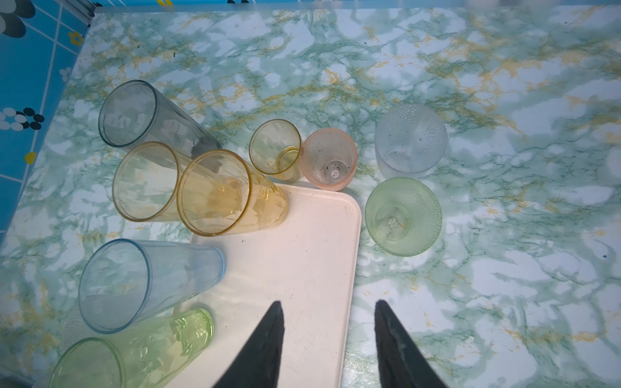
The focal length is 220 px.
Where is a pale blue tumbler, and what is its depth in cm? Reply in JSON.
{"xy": [156, 282], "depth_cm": 21.5}
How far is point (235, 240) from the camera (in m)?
0.351
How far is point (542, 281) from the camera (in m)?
0.274
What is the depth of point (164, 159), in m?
0.262
